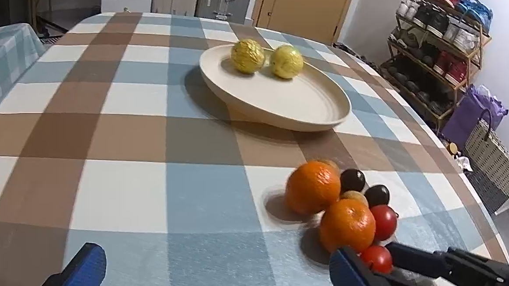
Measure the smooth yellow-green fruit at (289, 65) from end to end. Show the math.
Actual size: about 5.1 cm
Edges: (274, 50), (298, 74)
Size in pixels = sqrt((298 - 274)^2 + (74 - 50)^2) = 34 px
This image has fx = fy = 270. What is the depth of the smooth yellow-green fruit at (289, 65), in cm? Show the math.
Distance from the camera = focal length * actual size / size in pixels = 270 * 5.1 / 34 = 40.5 cm
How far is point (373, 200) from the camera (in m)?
0.234
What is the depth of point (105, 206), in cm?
19.2
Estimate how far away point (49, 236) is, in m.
0.162
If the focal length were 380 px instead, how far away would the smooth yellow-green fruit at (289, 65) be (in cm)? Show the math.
Distance from the camera = focal length * actual size / size in pixels = 380 * 5.1 / 34 = 57.0 cm
